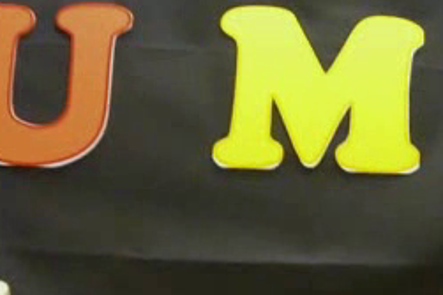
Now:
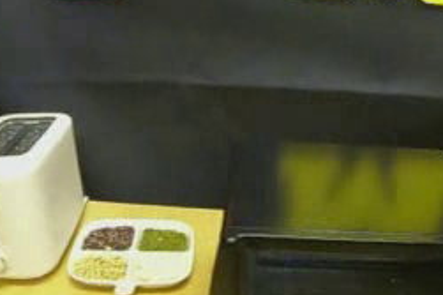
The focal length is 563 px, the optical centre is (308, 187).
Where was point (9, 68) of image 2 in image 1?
out of view
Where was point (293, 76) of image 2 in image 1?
[219, 244]
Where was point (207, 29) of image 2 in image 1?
[136, 199]
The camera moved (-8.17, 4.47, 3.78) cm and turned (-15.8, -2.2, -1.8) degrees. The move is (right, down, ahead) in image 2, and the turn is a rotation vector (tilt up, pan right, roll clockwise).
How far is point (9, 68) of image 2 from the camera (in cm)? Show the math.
In image 1: out of view, so can't triangulate
Estimated depth ≈ 72.9 cm
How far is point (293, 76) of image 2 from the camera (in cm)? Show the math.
In image 1: (219, 244)
Lens distortion: too large to triangulate
Estimated depth ≈ 81.2 cm
